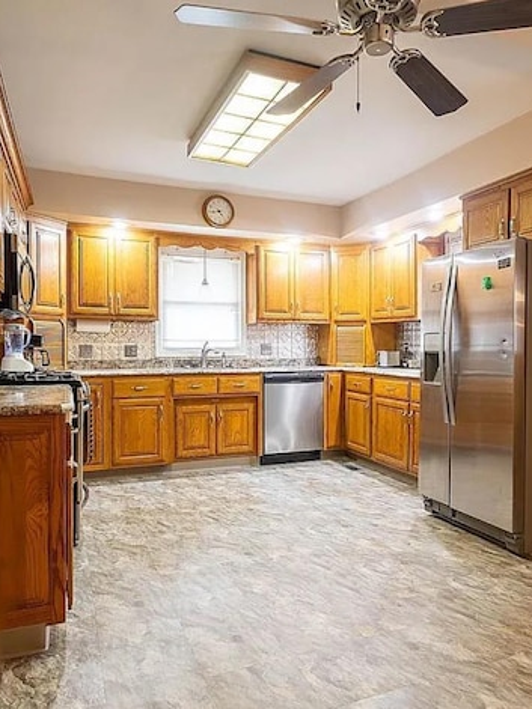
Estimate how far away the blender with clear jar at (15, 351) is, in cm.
410.9
